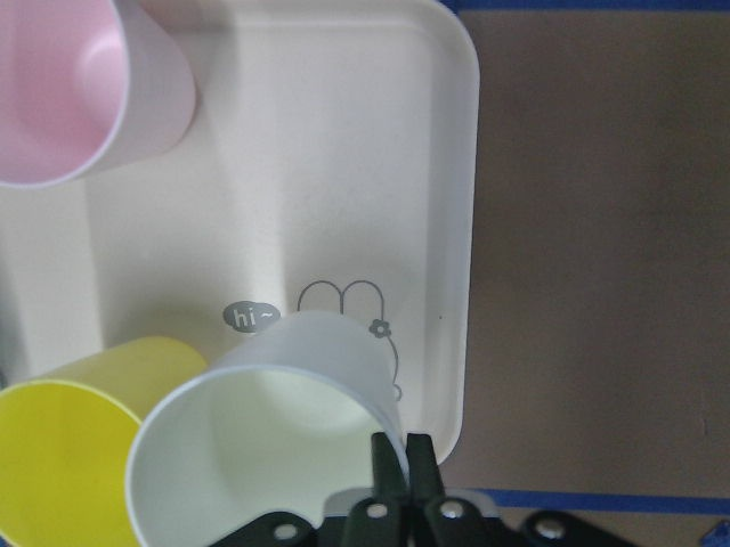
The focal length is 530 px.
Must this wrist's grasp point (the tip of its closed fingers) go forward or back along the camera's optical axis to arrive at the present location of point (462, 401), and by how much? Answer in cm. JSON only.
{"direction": "forward", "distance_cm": 9.6}

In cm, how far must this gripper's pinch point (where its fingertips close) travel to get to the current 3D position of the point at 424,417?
11.0

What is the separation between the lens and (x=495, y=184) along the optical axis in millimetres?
242

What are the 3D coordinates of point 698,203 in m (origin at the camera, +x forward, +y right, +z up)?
(0.239, 0.150, 0.033)

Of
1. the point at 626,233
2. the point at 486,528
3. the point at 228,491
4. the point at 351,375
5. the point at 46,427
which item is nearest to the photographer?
the point at 486,528

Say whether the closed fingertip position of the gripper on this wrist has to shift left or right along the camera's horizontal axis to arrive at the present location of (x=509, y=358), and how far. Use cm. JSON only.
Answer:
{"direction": "right", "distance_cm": 5.7}

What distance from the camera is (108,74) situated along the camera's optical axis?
0.233 meters

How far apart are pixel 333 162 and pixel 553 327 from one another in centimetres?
13.1

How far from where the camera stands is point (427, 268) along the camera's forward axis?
25.0 cm

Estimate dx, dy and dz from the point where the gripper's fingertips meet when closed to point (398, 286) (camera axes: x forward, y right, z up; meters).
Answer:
(0.093, 0.002, 0.052)

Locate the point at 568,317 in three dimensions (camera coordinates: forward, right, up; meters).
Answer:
(0.254, 0.096, -0.020)

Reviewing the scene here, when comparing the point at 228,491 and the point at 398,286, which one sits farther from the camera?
the point at 398,286

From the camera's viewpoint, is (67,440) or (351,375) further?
(67,440)

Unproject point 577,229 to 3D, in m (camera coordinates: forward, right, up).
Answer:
(0.245, 0.097, 0.021)

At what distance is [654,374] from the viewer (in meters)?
0.258

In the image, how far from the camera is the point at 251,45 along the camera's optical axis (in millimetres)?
231

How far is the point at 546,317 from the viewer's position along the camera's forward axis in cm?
25.5

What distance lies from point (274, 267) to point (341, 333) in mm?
71

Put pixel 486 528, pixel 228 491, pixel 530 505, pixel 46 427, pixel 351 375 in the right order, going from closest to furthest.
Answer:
pixel 486 528 → pixel 351 375 → pixel 228 491 → pixel 46 427 → pixel 530 505

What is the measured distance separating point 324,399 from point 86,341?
13.4 cm

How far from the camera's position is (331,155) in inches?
9.48

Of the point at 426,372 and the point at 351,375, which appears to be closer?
the point at 351,375

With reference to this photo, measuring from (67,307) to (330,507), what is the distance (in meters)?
0.202

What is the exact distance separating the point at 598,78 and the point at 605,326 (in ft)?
0.374

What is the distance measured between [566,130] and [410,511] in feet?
0.594

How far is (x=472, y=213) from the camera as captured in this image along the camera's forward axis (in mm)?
244

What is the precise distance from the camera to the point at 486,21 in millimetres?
227
